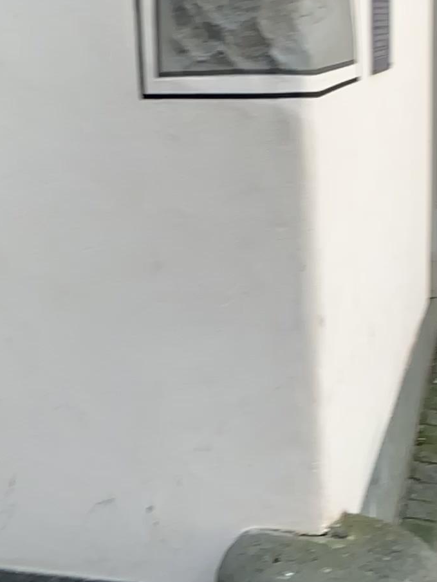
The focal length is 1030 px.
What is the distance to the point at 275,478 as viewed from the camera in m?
1.73

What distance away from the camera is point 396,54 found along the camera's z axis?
2288 mm

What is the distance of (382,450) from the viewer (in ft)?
8.89

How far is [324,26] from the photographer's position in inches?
67.8

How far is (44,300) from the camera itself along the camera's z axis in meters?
1.84

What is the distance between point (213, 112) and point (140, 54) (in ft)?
0.50

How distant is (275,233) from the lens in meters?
1.64

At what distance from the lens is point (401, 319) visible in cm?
241

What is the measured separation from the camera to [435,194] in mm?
3884

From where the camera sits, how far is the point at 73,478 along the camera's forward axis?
74.9 inches

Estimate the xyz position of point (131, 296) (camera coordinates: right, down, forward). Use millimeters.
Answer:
(-150, 8, 1769)

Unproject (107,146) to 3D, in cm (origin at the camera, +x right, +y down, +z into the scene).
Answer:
(-19, -24, 172)

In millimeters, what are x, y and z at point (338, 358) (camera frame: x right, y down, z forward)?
(208, 116, 1789)
